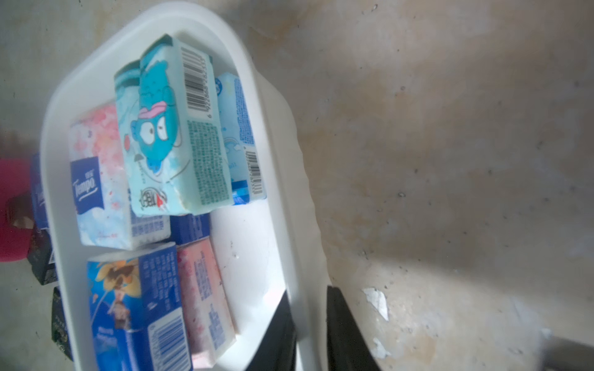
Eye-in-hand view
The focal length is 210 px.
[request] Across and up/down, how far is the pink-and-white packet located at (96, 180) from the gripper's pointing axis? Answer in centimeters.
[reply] 12.4 centimeters to the left; 3.4 centimeters up
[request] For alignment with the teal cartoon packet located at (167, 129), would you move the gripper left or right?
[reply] left
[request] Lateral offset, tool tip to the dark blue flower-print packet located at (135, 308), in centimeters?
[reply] 9.1 centimeters to the left
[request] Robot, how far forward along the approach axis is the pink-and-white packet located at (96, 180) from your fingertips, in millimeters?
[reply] 47 millimeters
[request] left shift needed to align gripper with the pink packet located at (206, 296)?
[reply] yes
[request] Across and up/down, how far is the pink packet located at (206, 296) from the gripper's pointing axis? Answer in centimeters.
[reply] 6.9 centimeters to the left; 4.5 centimeters down
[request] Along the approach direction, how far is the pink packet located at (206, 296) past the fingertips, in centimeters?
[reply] 3.4 centimeters
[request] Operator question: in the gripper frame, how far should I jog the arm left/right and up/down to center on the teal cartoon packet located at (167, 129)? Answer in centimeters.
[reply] 5.9 centimeters to the left; 6.7 centimeters up
